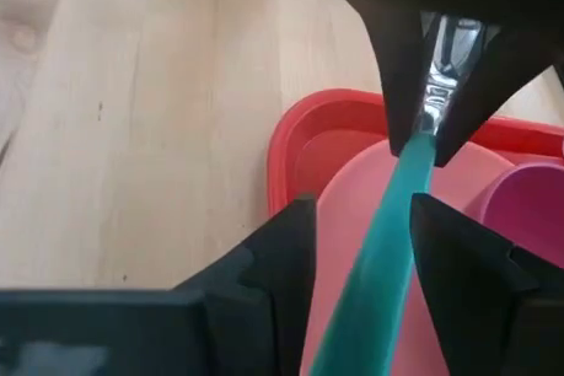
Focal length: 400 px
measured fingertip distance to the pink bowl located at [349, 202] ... 12.4 cm.
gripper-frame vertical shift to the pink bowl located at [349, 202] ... Down by 5.2 cm.
